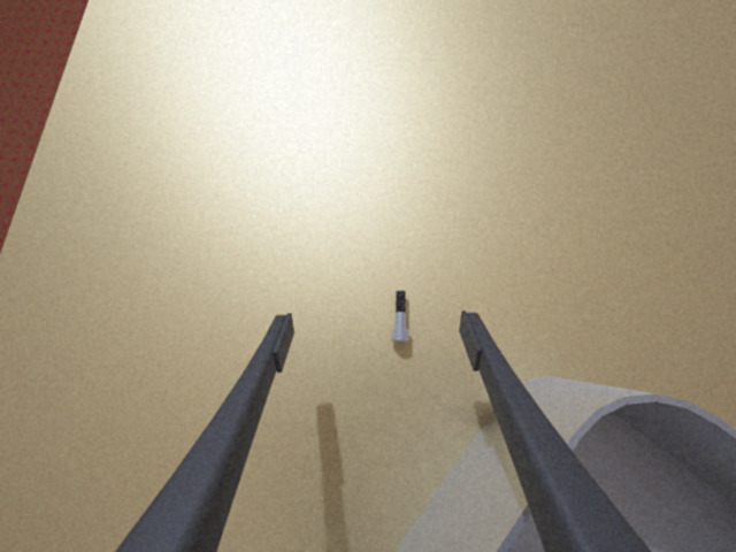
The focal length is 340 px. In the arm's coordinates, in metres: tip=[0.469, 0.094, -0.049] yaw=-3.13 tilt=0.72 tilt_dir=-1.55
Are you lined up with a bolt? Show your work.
Bolt: at (400, 319)
Spot straight below the gripper: (376, 326)
Gap right in the picture ≈ 0.012 m
Gap up in the picture ≈ 0.003 m
Picture right, in the arm's axes = (cos(yaw), sin(yaw)) = (cos(-3.13), sin(-3.13)) = (-1.000, -0.012)
Picture up, in the arm's axes = (-sin(yaw), cos(yaw)) = (0.012, -1.000)
Move = gap right × picture right + gap up × picture up = 0.012 × (-1.000, -0.012) + 0.003 × (0.012, -1.000) = (-0.012, -0.003) m
Goal = tip + move = (0.469, 0.094) + (-0.012, -0.003) = (0.457, 0.091) m
Length of the move = √((-0.012)² + (-0.003)²) = 0.012 m
Lined up (within 0.02 m)? 0.012 < 0.02, so yes
